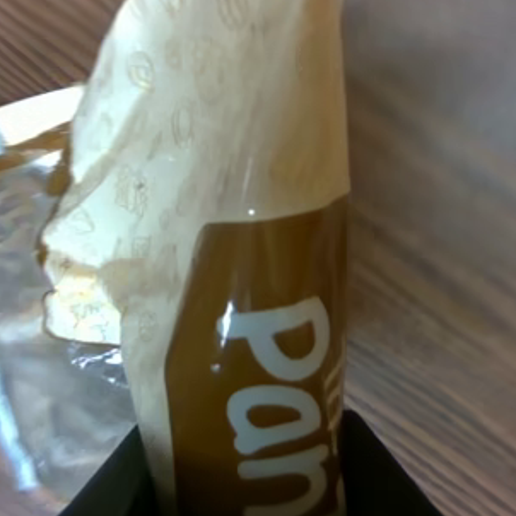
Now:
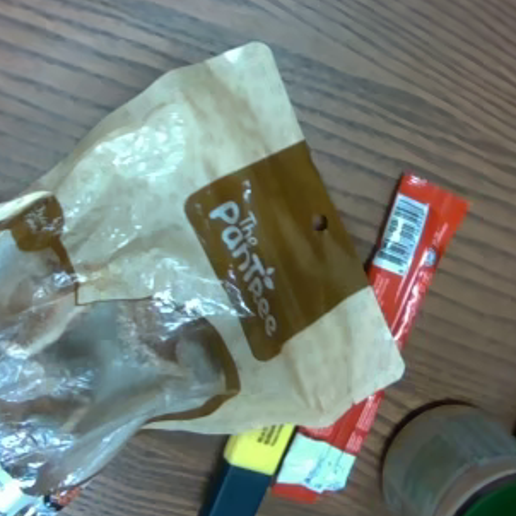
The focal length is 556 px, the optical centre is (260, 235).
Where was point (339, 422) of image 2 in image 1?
out of view
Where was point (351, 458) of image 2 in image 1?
out of view
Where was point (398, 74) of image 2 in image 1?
out of view
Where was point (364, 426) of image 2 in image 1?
out of view
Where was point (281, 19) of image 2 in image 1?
out of view
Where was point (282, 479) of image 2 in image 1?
out of view
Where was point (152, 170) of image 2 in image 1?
out of view
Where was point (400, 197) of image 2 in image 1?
out of view
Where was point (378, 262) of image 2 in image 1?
out of view
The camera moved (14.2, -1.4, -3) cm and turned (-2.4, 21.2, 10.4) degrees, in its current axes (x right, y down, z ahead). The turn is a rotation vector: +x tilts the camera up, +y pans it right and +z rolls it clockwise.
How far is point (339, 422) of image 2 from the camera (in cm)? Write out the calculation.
In image 1: out of view, so can't triangulate
Depth ~ 24.5 cm
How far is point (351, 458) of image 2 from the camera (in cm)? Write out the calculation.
In image 1: out of view, so can't triangulate
Depth ~ 24.9 cm
